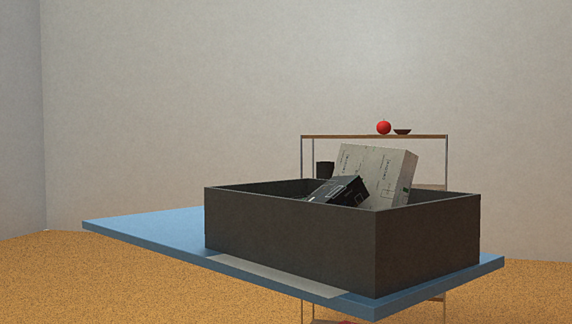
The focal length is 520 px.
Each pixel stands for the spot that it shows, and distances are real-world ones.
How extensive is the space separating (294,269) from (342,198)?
0.634ft

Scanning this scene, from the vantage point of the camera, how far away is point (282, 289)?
1122mm

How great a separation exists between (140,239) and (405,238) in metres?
0.869

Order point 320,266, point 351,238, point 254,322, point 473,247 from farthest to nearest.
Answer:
point 254,322 → point 473,247 → point 320,266 → point 351,238

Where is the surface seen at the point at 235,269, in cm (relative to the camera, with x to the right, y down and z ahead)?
(-12.1, 25.8, 123.8)

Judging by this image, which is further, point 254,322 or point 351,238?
point 254,322

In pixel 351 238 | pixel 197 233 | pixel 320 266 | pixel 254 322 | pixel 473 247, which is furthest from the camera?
pixel 254 322

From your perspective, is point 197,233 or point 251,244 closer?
point 251,244

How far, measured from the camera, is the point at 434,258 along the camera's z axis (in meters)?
1.119

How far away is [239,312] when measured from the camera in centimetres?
280.8

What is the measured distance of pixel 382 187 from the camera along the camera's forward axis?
1.221 m

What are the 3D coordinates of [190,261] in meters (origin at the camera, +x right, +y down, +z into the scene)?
(-0.255, 0.266, 1.379)

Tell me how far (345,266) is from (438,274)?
0.237 m

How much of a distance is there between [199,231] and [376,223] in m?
0.836

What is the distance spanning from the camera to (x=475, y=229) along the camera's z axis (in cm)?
123.4

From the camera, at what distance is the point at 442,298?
225.5 cm

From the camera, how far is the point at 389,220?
100.9 cm

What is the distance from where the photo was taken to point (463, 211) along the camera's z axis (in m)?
1.193

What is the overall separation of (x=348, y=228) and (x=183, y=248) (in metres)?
0.579

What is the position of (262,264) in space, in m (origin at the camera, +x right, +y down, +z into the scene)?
(-0.056, 0.248, 1.245)

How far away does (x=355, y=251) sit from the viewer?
1.021 meters

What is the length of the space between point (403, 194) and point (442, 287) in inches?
8.94

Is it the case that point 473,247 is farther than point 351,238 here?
Yes
